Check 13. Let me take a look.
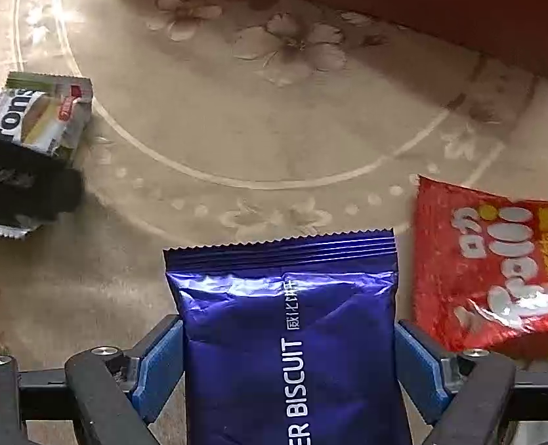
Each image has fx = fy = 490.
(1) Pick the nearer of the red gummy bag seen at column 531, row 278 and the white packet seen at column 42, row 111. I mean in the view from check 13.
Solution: red gummy bag
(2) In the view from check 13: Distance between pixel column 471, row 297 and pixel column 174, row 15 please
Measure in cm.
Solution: 20.4
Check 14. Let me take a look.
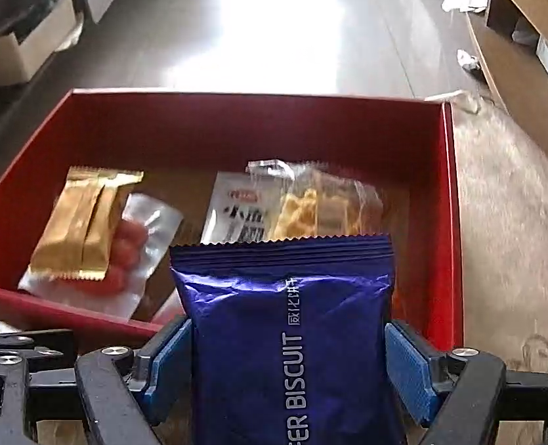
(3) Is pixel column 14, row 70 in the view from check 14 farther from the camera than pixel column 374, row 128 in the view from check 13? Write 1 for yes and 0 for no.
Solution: 1
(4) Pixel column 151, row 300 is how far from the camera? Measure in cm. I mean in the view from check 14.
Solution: 25.8
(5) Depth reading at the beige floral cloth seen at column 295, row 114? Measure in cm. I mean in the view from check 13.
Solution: 21.3
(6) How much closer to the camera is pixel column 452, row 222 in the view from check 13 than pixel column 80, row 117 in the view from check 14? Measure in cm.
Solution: 16.9
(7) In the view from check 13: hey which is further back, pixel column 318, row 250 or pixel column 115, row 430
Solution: pixel column 318, row 250
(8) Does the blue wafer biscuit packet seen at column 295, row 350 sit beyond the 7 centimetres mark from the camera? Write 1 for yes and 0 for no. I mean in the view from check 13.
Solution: 1
